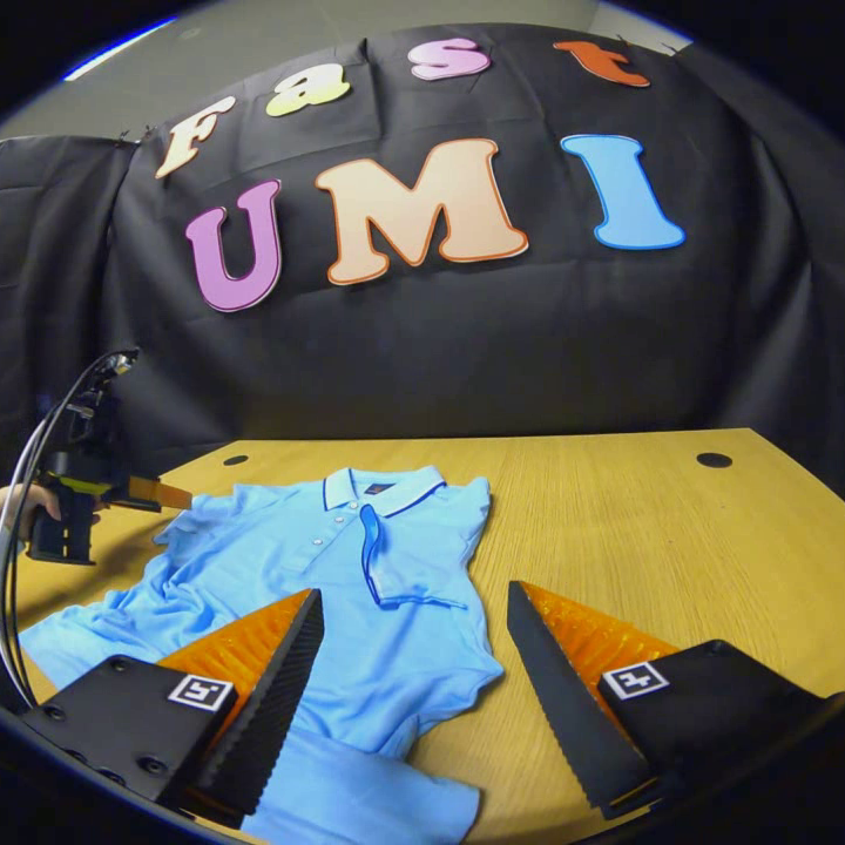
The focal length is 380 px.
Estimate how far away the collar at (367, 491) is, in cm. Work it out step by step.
Actual span ≈ 14.8 cm
Opposite edges: (323, 493), (434, 490)
Span in pixels = sqrt((434 - 323)^2 + (493 - 490)^2) = 111 px
Depth = focal length * actual span / span in pixels = 380 * 14.8 / 111 = 50.7 cm
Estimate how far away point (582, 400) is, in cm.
60.9
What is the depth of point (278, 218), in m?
0.621
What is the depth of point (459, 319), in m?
0.622
